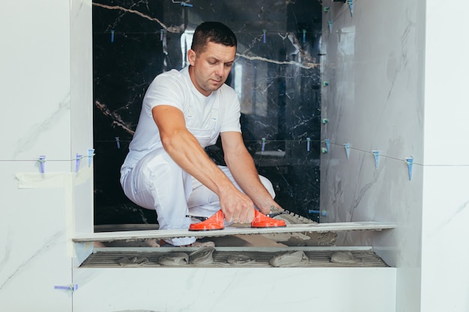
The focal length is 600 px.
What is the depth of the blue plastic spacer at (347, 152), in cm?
290.8
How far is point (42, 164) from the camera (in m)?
1.97
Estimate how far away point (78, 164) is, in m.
2.06
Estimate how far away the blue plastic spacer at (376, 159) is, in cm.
234.7
